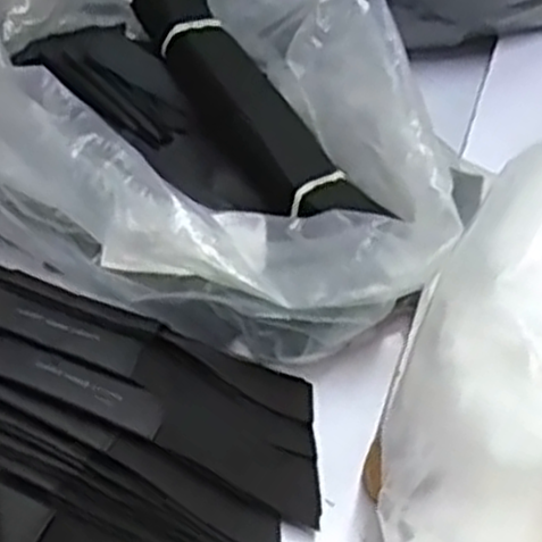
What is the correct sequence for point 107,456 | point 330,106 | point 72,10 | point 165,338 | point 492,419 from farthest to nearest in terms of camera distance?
point 72,10
point 330,106
point 165,338
point 107,456
point 492,419

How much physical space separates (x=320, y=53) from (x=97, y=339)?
265mm

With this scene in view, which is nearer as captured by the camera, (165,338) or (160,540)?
(160,540)

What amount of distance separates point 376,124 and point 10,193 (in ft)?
0.792

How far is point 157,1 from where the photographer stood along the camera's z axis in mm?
683

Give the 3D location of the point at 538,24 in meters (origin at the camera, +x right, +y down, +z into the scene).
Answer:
(0.249, -0.229, 0.873)

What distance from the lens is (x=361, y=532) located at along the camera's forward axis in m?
0.489

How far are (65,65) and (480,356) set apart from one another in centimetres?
39.6

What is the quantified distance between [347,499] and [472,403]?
0.115 m

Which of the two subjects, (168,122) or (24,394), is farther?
(168,122)

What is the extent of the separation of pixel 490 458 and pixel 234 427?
0.151 metres

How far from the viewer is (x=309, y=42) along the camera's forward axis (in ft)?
2.129

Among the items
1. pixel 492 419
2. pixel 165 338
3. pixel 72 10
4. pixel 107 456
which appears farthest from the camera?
pixel 72 10

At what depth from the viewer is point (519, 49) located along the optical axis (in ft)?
2.842

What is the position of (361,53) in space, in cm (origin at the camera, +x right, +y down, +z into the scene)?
(6.0, -14.3, 61.2)

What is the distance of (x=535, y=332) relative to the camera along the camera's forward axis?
414 millimetres

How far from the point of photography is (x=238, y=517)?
47.1cm

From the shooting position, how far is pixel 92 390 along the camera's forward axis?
1.607ft

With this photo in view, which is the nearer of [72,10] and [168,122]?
[168,122]

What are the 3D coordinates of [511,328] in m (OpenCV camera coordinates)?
(0.110, 0.027, 0.418)

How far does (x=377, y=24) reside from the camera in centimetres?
61.2

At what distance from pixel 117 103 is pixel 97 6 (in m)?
0.120

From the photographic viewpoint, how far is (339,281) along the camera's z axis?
0.525 meters
